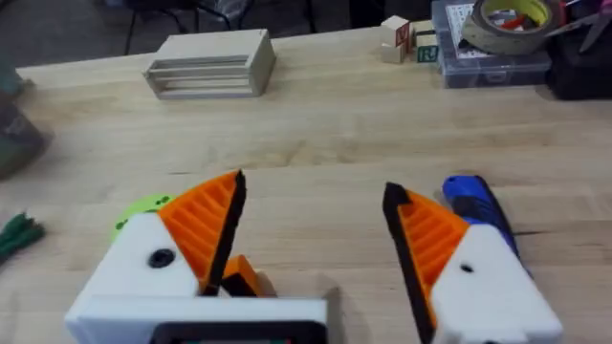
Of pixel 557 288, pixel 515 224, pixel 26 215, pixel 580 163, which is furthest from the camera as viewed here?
pixel 26 215

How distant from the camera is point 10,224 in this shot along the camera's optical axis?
423mm

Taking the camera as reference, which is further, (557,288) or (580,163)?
(580,163)

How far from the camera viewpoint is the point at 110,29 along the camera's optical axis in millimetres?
2965

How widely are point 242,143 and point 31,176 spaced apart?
324 mm

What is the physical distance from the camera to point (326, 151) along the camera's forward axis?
17.90 inches

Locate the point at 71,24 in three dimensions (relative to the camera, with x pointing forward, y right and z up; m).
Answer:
(3.168, -2.171, 1.293)

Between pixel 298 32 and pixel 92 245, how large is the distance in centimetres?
223.5

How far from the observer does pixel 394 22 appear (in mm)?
514

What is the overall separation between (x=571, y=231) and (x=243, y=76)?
1.495ft

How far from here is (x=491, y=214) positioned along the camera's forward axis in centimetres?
32.6

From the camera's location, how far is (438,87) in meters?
0.50

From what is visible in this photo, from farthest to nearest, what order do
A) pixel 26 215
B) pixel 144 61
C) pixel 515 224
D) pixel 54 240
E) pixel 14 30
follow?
1. pixel 14 30
2. pixel 144 61
3. pixel 26 215
4. pixel 54 240
5. pixel 515 224

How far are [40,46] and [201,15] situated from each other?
5.066 ft

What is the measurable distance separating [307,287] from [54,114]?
56.0 cm

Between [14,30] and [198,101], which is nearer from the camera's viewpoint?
[198,101]

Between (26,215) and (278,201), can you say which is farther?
(26,215)

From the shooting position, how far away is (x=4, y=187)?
510 mm

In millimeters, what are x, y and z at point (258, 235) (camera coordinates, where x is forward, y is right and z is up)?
(392, -58, -78)

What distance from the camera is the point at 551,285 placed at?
0.31 meters

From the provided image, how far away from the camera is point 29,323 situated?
371 mm

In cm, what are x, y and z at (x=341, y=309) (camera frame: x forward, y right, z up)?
(32.9, 2.9, -13.4)

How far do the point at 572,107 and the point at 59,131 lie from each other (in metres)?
0.75
